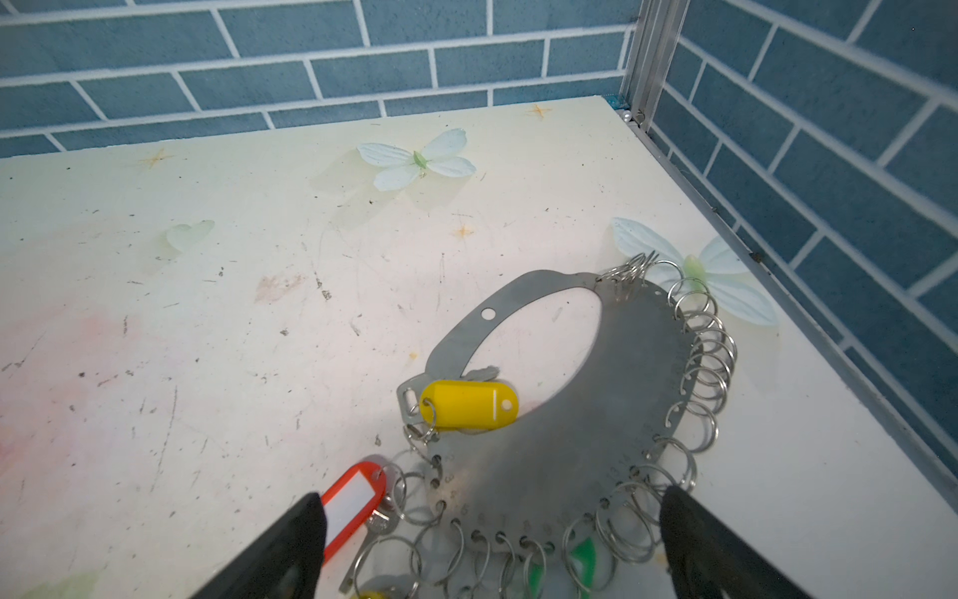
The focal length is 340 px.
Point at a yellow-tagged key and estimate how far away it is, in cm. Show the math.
Position in the image: (470, 404)
Edges: (419, 404), (518, 405)
Size in the image = sqrt((518 - 419)^2 + (405 - 404)^2) = 99 px
Actual size ≈ 4.9 cm
Distance from the camera = focal length * actual size / size in the image = 340 * 4.9 / 99 = 16.8 cm
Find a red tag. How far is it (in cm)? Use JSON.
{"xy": [347, 504], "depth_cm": 8.5}
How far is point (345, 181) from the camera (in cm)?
29.3
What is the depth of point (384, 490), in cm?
14.6
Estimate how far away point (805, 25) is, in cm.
23.8
